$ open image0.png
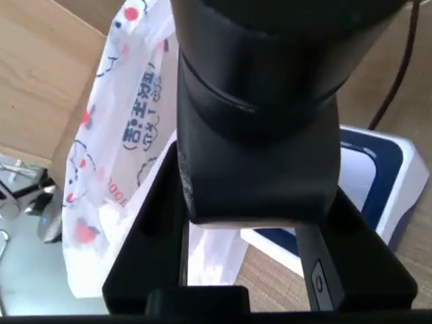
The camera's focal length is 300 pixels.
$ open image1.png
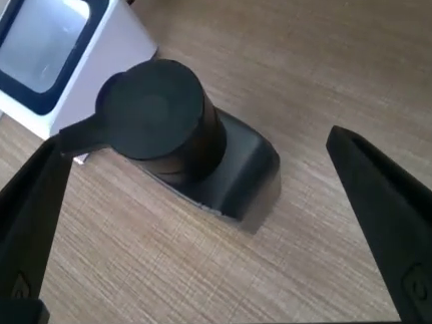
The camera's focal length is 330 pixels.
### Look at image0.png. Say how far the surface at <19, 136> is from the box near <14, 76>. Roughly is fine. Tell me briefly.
Looks like 12 cm.

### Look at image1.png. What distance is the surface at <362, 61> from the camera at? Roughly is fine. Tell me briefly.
Depth: 22 cm.

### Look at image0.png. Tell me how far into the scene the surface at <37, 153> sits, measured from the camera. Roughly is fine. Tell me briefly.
Somewhere near 63 cm.

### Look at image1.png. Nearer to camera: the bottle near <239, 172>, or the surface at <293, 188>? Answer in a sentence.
It looks like the bottle near <239, 172> is nearer.

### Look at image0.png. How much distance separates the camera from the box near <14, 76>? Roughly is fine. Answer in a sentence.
The camera is 57 cm from the box near <14, 76>.

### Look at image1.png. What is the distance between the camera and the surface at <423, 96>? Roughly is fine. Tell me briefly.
About 21 cm.

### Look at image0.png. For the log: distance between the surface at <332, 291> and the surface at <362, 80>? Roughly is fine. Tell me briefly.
approx 23 cm

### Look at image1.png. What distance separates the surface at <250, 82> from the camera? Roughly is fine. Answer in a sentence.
The camera is 23 cm from the surface at <250, 82>.

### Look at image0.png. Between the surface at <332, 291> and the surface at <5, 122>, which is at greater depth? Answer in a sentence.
It's the surface at <5, 122>.

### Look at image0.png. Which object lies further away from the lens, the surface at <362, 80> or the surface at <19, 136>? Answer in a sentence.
It's the surface at <19, 136>.

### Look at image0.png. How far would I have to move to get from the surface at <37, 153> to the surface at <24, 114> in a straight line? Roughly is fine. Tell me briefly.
Approximately 9 cm.

